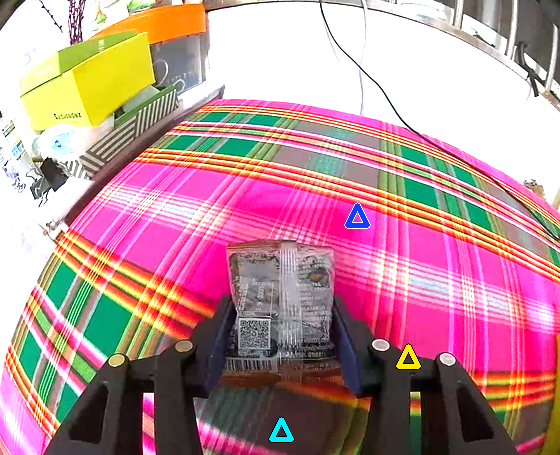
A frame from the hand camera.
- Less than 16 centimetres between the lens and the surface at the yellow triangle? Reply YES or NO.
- YES
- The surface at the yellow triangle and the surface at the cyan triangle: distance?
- around 7.1 centimetres
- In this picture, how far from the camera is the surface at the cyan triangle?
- around 8.2 centimetres
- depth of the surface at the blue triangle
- around 17.5 centimetres
